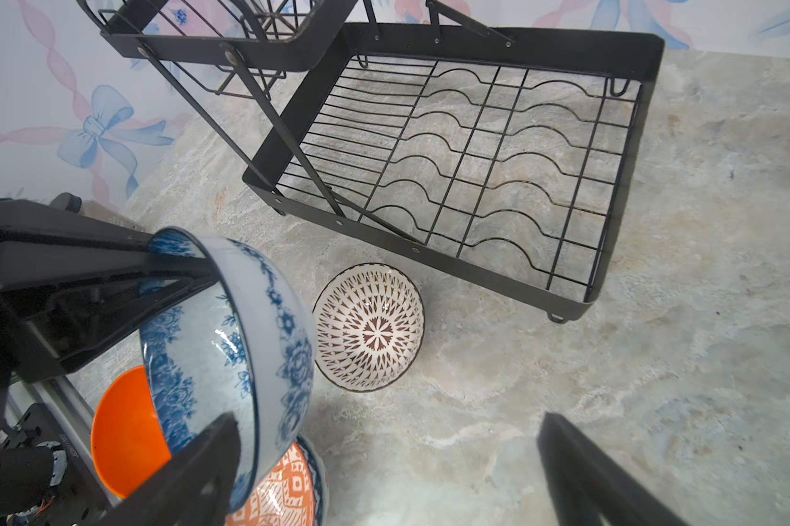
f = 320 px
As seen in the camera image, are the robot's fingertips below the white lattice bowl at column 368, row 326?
yes
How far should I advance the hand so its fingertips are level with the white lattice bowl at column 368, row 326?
8.2 inches
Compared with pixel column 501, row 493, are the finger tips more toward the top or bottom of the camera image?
top
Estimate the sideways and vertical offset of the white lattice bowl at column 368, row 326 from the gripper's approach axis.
left: 0.8 inches, down: 5.4 inches
